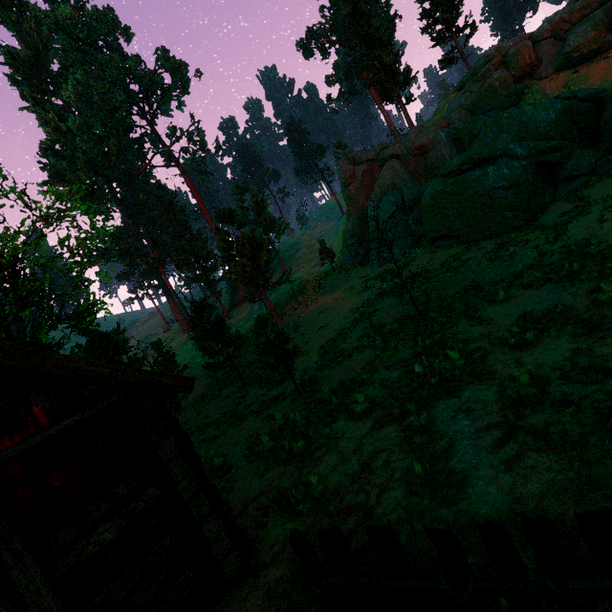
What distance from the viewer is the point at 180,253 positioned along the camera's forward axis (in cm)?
5047

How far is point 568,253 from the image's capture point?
11164mm

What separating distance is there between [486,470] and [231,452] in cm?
799

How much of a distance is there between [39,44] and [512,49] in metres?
69.9

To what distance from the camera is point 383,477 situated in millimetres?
5816

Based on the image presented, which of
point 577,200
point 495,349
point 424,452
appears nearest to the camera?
point 424,452

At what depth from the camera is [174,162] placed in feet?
174

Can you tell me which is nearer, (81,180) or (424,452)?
(424,452)

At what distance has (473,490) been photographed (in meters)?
4.66

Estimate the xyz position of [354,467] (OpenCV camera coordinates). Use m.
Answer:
(1.03, 3.44, 6.53)

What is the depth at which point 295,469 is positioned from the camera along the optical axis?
7516mm

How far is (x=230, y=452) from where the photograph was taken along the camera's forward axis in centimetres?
1036

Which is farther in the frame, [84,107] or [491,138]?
[84,107]

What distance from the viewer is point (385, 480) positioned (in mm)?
5719

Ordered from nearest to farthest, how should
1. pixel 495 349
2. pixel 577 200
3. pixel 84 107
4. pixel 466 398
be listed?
pixel 466 398 < pixel 495 349 < pixel 577 200 < pixel 84 107

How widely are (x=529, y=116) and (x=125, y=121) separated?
56.6m

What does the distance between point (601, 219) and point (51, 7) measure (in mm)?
79197

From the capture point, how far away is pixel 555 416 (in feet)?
17.1

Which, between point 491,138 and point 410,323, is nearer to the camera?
point 410,323

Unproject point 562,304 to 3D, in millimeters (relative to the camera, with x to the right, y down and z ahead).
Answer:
(7375, -41, 8789)

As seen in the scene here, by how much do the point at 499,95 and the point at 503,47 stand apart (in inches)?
145

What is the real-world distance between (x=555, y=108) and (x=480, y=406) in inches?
823

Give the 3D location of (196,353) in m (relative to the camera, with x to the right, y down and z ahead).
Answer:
(-15.72, 6.80, 43.94)
